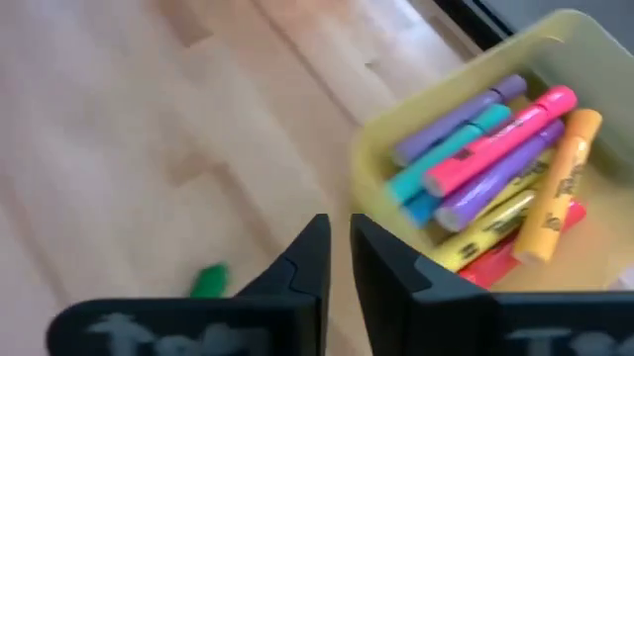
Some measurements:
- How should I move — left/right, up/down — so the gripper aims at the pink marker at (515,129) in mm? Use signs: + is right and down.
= +114, -12
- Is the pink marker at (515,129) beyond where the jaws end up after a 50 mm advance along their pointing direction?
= Yes
